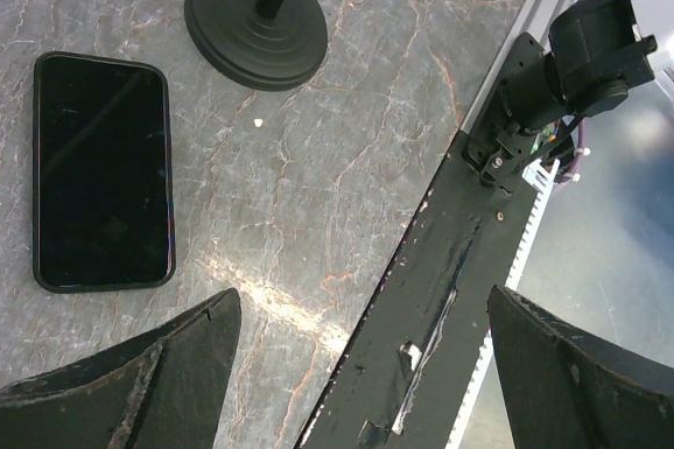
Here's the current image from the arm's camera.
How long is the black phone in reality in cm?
15.0

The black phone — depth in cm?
28.5

